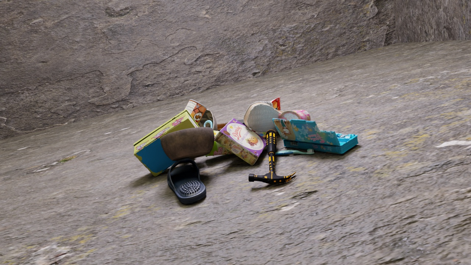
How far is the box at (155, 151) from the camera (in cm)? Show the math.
Opposite edges: (141, 162), (196, 123)
True size across the line of sight ≈ 22.8 cm
Size in the image = √((196 - 141)² + (162 - 123)²) = 67 px
Focal length ≈ 340 px
Distance from the camera = focal length × true size / size in the image = 340 × 22.8 / 67 = 115.7 cm
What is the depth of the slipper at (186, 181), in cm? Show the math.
Opposite edges: (177, 160), (193, 203)
True size across the line of sight ≈ 13.2 cm
Size in the image = √((193 - 177)² + (203 - 160)²) = 46 px
Distance from the camera = focal length × true size / size in the image = 340 × 13.2 / 46 = 97.6 cm
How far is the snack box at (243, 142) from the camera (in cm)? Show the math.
Opposite edges: (220, 129), (259, 155)
True size across the line of sight ≈ 15.4 cm
Size in the image = √((259 - 220)² + (155 - 129)²) = 47 px
Distance from the camera = focal length × true size / size in the image = 340 × 15.4 / 47 = 111.4 cm
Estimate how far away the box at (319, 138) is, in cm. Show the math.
Opposite edges: (276, 130), (357, 140)
True size across the line of sight ≈ 25.1 cm
Size in the image = √((357 - 276)² + (140 - 130)²) = 82 px
Distance from the camera = focal length × true size / size in the image = 340 × 25.1 / 82 = 104.1 cm
